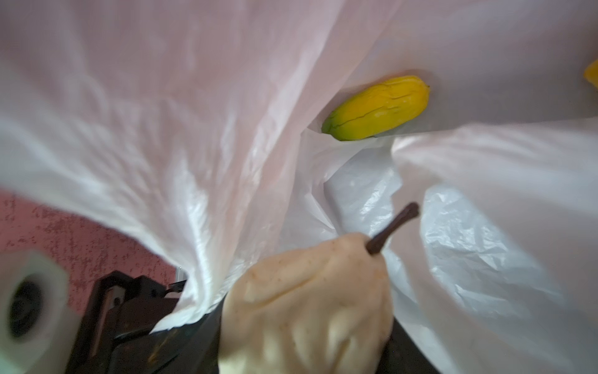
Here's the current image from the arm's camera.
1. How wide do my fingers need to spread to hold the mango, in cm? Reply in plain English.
Somewhere near 4.8 cm.
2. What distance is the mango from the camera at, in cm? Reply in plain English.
Roughly 21.6 cm.
